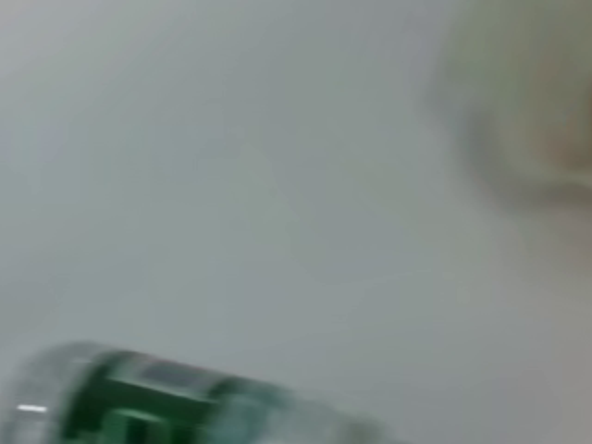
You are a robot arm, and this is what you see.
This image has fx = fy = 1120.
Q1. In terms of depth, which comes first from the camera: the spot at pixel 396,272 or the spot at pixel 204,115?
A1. The spot at pixel 396,272

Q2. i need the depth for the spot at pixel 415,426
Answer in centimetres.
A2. 39.6cm

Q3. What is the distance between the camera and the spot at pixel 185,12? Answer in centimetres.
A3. 62.3cm

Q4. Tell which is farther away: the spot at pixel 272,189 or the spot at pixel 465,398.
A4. The spot at pixel 272,189

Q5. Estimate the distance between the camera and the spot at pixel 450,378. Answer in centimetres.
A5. 40.6cm

